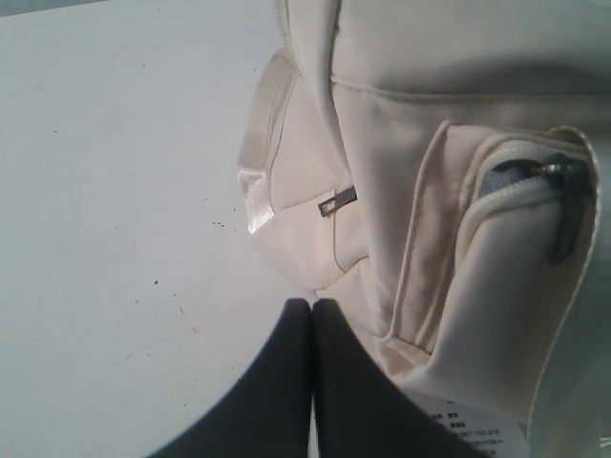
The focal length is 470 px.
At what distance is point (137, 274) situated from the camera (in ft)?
0.958

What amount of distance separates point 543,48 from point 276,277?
196mm

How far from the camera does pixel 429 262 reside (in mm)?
156

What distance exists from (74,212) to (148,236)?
64 mm

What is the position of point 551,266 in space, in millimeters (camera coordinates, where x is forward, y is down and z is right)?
(136, 17, 71)

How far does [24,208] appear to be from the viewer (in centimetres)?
34.2

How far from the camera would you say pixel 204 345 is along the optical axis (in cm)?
25.5

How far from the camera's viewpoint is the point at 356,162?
0.152 metres

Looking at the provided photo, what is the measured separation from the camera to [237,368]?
0.800ft

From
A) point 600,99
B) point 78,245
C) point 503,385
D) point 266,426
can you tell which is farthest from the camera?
point 78,245

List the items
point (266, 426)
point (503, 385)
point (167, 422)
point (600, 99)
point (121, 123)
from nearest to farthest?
point (266, 426) → point (600, 99) → point (503, 385) → point (167, 422) → point (121, 123)

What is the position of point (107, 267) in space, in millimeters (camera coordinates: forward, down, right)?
(298, 38, -124)

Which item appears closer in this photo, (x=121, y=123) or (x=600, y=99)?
(x=600, y=99)

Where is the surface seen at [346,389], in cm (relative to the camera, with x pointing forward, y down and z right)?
(7.6, 2.9, 0.7)

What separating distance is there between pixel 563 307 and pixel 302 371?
9.4 cm

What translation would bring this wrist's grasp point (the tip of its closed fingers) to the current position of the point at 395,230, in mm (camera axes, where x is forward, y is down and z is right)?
(36, -24, 29)

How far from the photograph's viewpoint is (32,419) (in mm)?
233

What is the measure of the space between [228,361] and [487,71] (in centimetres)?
19.0

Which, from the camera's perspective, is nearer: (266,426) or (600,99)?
(266,426)

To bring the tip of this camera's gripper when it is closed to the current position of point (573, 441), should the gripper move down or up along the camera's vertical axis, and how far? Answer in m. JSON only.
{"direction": "down", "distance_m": 0.046}

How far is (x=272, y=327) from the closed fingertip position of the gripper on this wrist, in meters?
0.144

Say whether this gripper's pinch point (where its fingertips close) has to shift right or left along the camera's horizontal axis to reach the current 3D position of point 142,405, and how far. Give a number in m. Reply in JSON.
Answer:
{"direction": "left", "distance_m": 0.081}

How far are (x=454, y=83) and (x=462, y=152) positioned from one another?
0.020m

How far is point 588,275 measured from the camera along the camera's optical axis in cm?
12.9

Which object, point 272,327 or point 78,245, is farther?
point 78,245

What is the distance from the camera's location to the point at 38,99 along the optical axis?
44.1 cm

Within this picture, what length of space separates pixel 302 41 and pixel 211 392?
0.572ft
